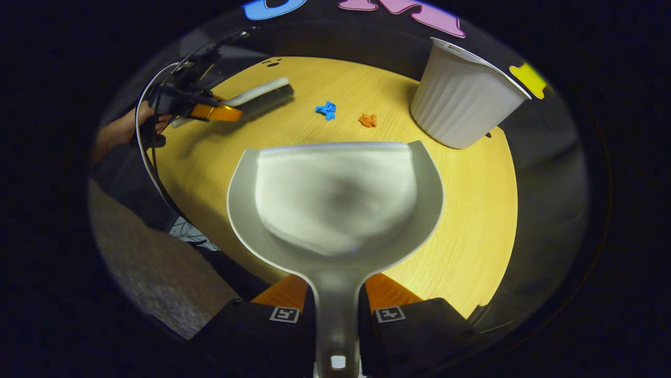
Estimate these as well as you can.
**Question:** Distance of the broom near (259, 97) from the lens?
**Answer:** About 25.2 centimetres

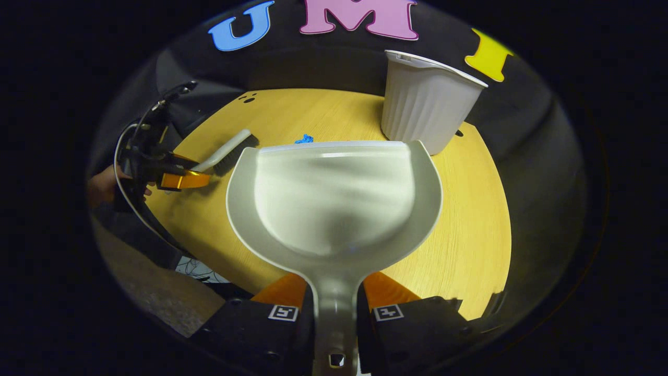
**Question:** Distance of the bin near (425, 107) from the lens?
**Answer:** About 23.9 centimetres

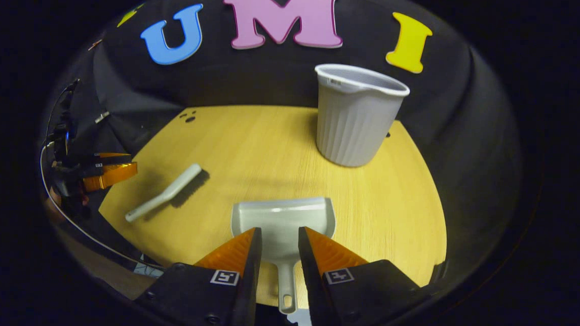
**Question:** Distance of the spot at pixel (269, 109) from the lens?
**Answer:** About 64.1 centimetres

